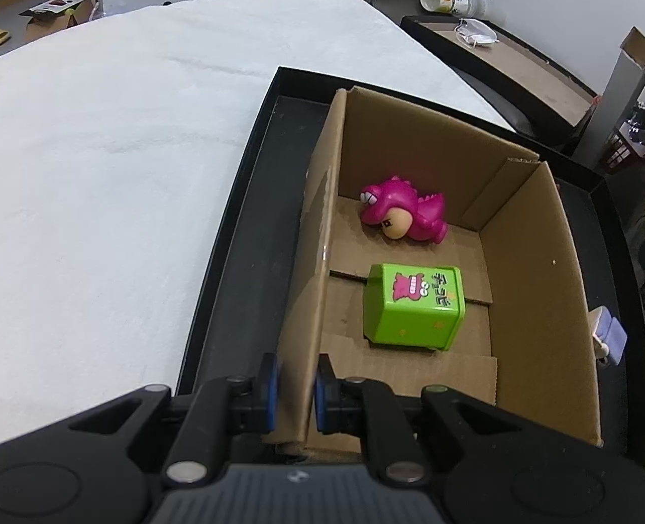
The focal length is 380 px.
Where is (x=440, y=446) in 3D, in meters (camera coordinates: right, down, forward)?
(0.028, 0.042, 0.076)

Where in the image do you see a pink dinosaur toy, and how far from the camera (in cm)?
[404, 212], 24.4 cm

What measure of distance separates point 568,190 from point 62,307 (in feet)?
1.681

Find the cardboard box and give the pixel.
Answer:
[532,260]

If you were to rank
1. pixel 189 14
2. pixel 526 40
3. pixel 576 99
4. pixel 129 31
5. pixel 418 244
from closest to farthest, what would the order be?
1. pixel 418 244
2. pixel 129 31
3. pixel 189 14
4. pixel 576 99
5. pixel 526 40

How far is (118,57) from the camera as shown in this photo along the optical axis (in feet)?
1.156

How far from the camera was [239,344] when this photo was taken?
8.51 inches

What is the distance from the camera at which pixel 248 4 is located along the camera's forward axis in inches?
18.51

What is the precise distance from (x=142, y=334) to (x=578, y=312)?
25.0 cm

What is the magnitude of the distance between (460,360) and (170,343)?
7.05 inches

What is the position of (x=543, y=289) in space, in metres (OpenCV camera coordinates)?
(0.134, 0.015, 0.197)

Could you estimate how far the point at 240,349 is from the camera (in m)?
0.214

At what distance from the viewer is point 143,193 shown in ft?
0.852

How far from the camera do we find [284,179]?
0.288m

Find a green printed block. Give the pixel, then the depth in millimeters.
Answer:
(411,308), 195 millimeters

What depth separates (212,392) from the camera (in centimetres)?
9.1

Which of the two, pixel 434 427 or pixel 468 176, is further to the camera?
pixel 468 176

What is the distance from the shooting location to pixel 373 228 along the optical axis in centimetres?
26.6

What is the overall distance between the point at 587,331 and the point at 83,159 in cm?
37.9
